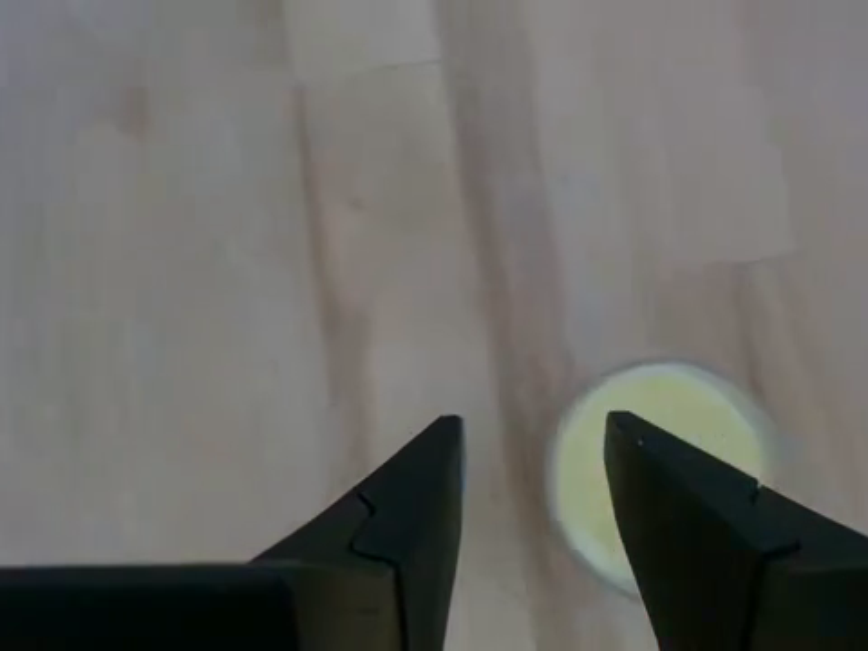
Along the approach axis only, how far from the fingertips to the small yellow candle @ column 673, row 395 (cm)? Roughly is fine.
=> 5
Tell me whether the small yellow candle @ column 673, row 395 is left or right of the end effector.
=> right
